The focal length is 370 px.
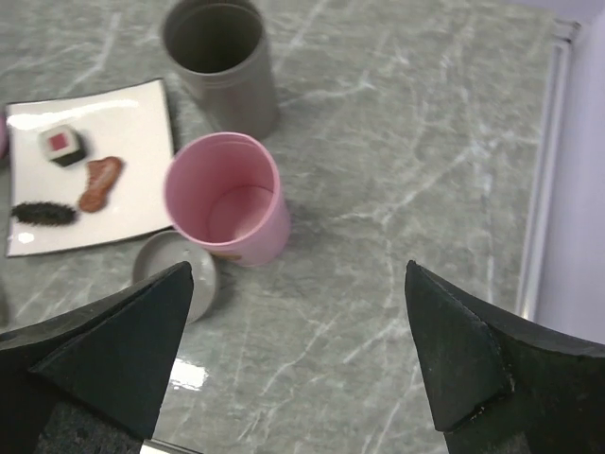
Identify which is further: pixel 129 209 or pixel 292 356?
pixel 129 209

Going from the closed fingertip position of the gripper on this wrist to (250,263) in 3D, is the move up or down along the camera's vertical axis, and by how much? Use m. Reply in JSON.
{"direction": "down", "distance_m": 0.027}

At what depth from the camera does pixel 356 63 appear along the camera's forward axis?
535 millimetres

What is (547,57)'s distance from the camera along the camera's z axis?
1.760 feet

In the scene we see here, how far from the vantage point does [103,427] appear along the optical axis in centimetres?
8.8

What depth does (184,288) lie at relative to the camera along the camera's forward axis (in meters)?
0.142

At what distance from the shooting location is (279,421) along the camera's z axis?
1.409 feet

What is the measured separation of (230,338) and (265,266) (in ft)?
0.316

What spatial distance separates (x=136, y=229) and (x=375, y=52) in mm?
412

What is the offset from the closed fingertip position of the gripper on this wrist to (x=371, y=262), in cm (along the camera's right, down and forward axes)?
(8.3, 2.9, 32.1)

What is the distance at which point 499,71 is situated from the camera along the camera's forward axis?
0.532 meters

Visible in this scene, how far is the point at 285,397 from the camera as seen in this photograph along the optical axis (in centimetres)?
43.5

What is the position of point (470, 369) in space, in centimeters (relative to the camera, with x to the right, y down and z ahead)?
(3.8, 3.4, 8.8)

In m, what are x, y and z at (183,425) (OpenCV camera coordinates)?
(-0.147, 0.233, 0.429)

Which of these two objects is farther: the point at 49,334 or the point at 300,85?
the point at 300,85

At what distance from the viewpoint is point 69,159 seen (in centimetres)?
48.2

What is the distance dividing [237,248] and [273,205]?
0.171 feet

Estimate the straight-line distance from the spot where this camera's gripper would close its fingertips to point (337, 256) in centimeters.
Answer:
32.6

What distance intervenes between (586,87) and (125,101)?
0.644 metres

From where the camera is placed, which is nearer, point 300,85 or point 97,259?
point 97,259

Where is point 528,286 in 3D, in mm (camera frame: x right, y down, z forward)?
(277, 77, 467)

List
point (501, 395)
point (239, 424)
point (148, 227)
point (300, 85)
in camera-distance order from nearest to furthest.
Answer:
point (501, 395) → point (239, 424) → point (148, 227) → point (300, 85)

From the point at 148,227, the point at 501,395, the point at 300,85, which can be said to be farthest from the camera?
the point at 300,85

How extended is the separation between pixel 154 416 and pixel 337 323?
0.353 meters

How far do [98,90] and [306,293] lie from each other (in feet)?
1.359

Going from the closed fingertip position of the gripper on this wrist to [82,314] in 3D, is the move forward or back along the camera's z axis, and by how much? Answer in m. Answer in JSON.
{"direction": "back", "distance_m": 0.057}

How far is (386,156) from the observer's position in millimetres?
503
